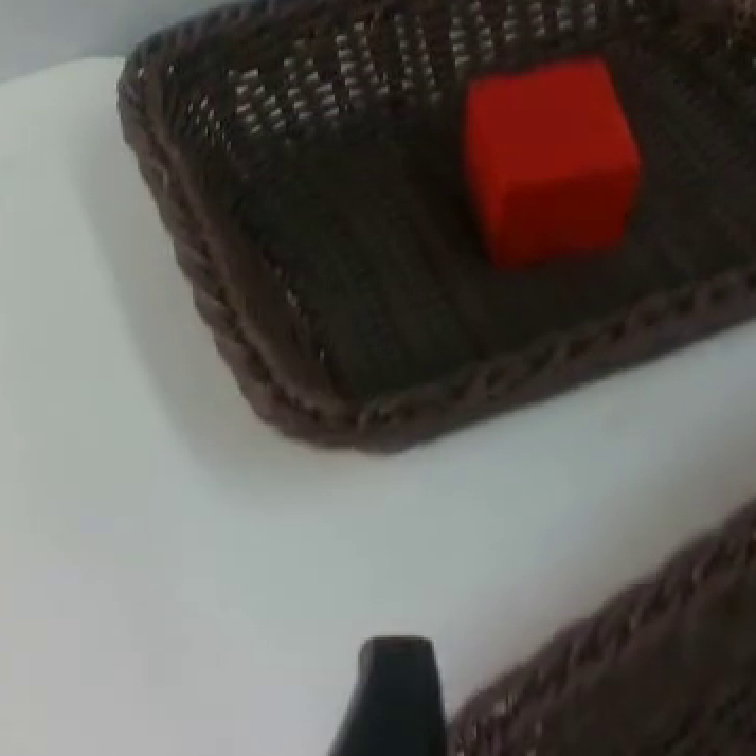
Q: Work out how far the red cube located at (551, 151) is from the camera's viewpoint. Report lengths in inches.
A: approx. 17.6 in
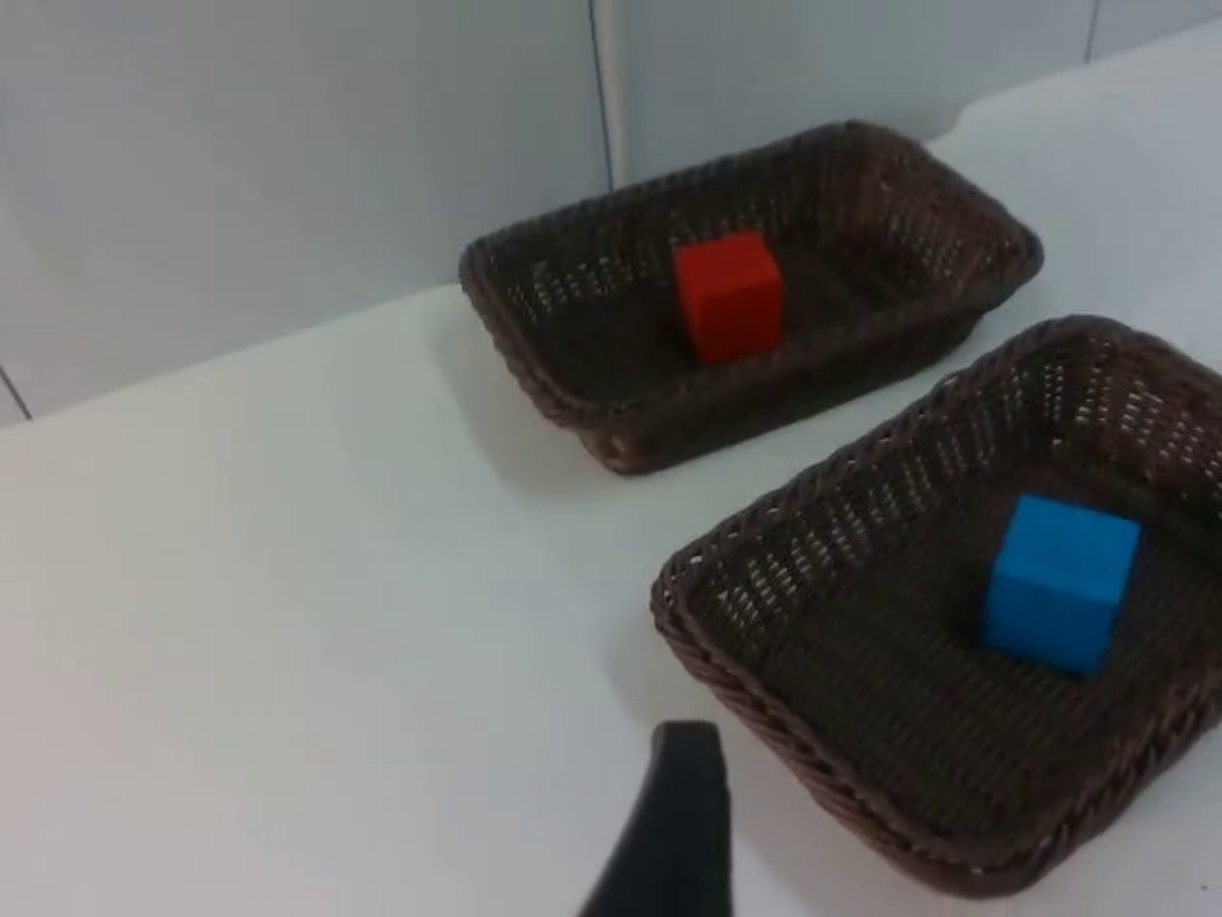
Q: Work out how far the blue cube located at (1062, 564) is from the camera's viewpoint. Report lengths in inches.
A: approx. 19.2 in
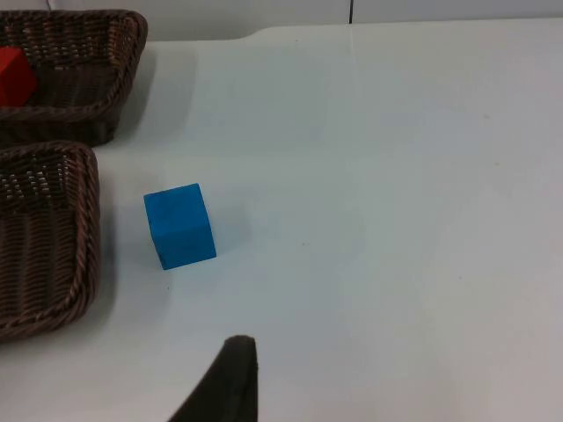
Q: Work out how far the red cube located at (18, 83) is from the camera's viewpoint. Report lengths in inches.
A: approx. 23.0 in
